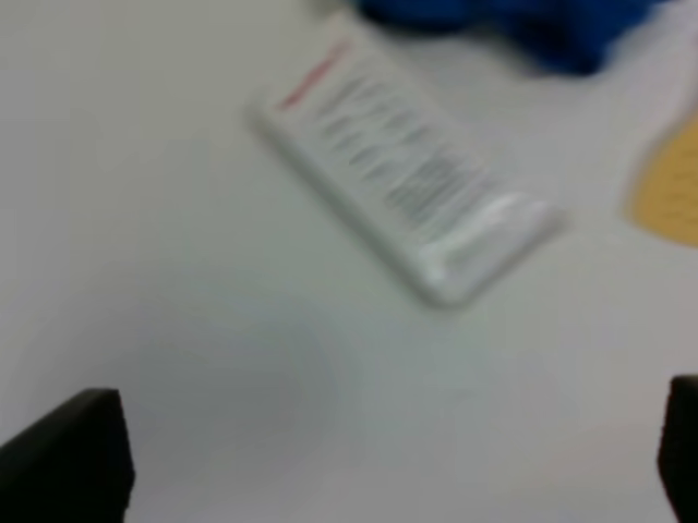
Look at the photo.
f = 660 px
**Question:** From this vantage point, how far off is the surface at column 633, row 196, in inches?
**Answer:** Maybe 12.6 in.

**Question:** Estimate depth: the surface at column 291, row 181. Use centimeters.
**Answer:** Depth: 35.4 cm.

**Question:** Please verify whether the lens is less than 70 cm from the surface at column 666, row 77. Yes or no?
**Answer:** Yes

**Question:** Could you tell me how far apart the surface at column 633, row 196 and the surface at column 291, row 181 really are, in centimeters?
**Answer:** Somewhere around 17.1 cm.

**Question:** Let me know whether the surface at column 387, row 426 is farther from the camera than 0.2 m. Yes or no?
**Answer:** Yes

